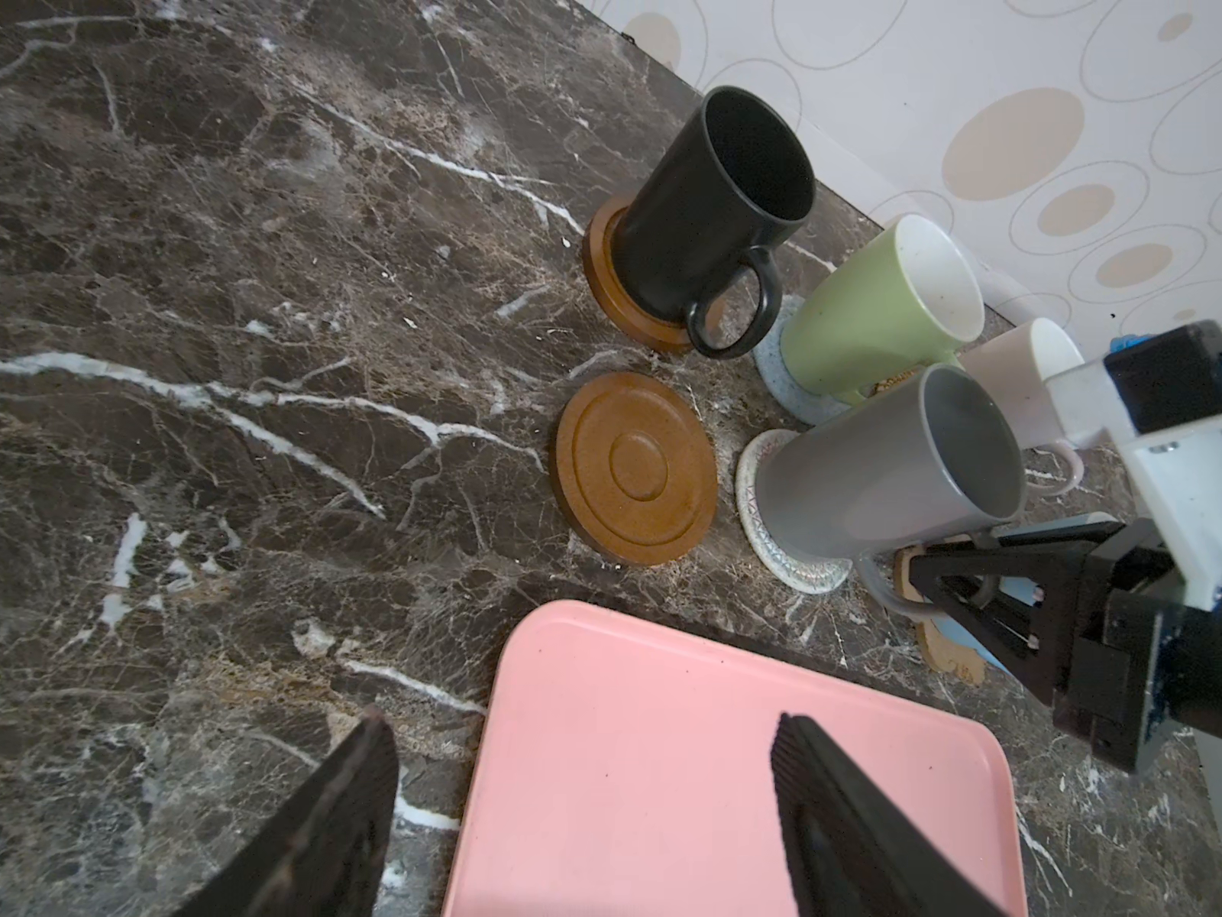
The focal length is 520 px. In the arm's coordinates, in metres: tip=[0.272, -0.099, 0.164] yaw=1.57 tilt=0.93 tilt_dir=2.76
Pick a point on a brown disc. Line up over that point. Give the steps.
Brown disc: pixel (633, 475)
Where the gripper would land: (424, 705)
Error right in the image ≈ 0.105 m
Error up in the image ≈ 0.111 m
Image right, in the arm's axes = (cos(yaw), sin(yaw)) = (cos(1.57), sin(1.57)) = (0.001, 1.000)
Image up, in the arm's axes = (-sin(yaw), cos(yaw)) = (-1.000, 0.001)
Move = error right × image right + error up × image up = 0.105 × (0.001, 1.000) + 0.111 × (-1.000, 0.001) = (-0.111, 0.105) m
New position = tip + move = (0.272, -0.099) + (-0.111, 0.105) = (0.161, 0.006) m
Length of the move = √((-0.111)² + 0.105²) = 0.153 m
Lined up before moving (within 0.02 m)? 0.153 ≥ 0.02, so no
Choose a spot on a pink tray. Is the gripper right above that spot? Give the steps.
Pink tray: pixel (623, 816)
Where the gripper would land: (424, 705)
Error right in the image ≈ 0.097 m
Error up in the image ≈ -0.049 m
Image right, in the arm's axes = (cos(yaw), sin(yaw)) = (cos(1.57), sin(1.57)) = (0.001, 1.000)
Image up, in the arm's axes = (-sin(yaw), cos(yaw)) = (-1.000, 0.001)
Move = error right × image right + error up × image up = 0.097 × (0.001, 1.000) + (-0.049) × (-1.000, 0.001) = (0.049, 0.097) m
New position = tip + move = (0.272, -0.099) + (0.049, 0.097) = (0.321, -0.002) m
Length of the move = √(0.049² + 0.097²) = 0.109 m
Lined up (within 0.02 m)? 0.109 ≥ 0.02, so no
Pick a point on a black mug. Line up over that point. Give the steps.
Black mug: pixel (725, 199)
Where the gripper would land: (424, 705)
Error right in the image ≈ 0.106 m
Error up in the image ≈ 0.220 m
Image right, in the arm's axes = (cos(yaw), sin(yaw)) = (cos(1.57), sin(1.57)) = (0.001, 1.000)
Image up, in the arm's axes = (-sin(yaw), cos(yaw)) = (-1.000, 0.001)
Move = error right × image right + error up × image up = 0.106 × (0.001, 1.000) + 0.220 × (-1.000, 0.001) = (-0.220, 0.106) m
New position = tip + move = (0.272, -0.099) + (-0.220, 0.106) = (0.052, 0.007) m
Length of the move = √((-0.220)² + 0.106²) = 0.244 m
Lined up before moving (within 0.02 m)? 0.244 ≥ 0.02, so no
